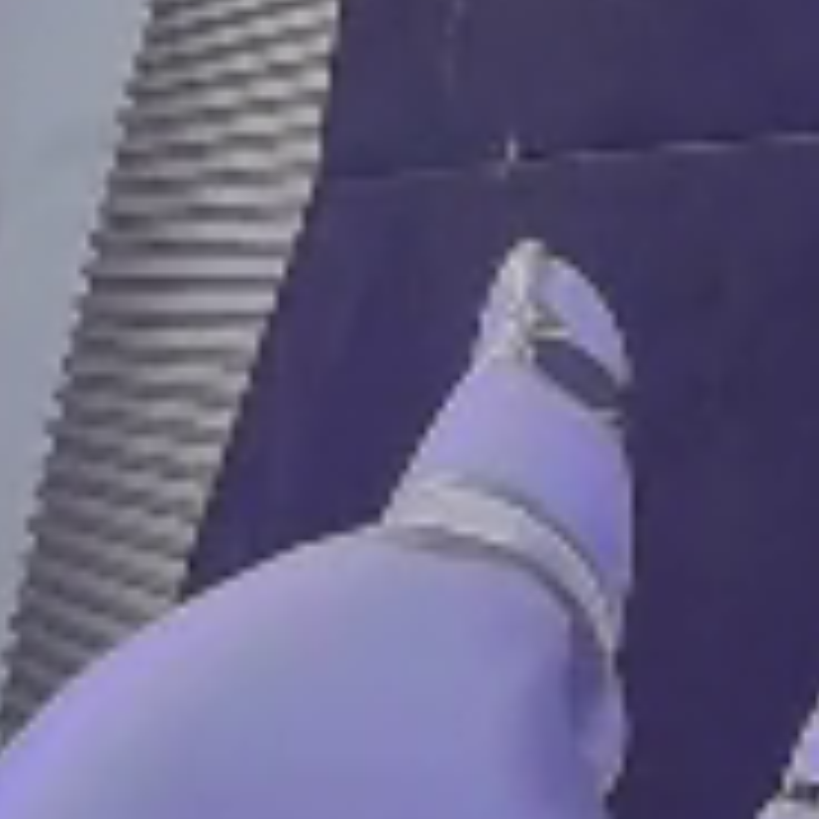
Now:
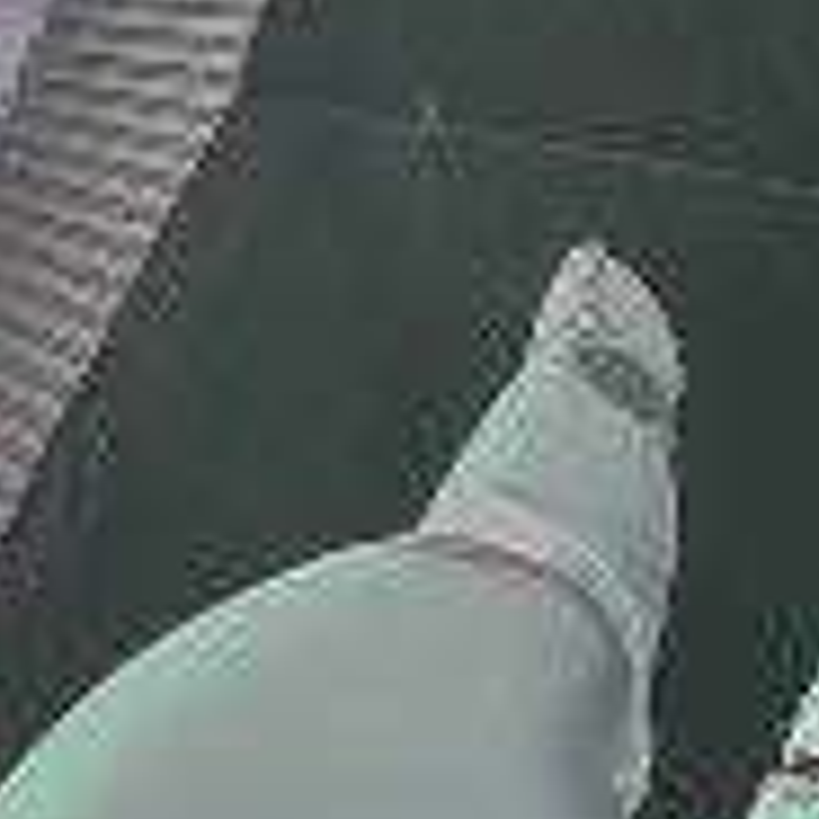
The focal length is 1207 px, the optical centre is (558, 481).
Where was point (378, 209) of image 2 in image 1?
[475, 260]
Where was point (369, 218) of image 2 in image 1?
[468, 271]
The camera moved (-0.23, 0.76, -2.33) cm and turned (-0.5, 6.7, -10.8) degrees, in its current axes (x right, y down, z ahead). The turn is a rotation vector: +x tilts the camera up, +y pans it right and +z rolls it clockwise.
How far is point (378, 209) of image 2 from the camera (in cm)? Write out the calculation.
In image 1: (475, 260)
Lens distortion: too large to triangulate
Depth by eye ≈ 101.2 cm
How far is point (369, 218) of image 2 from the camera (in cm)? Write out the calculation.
In image 1: (468, 271)
Lens distortion: too large to triangulate
Depth by eye ≈ 101.3 cm
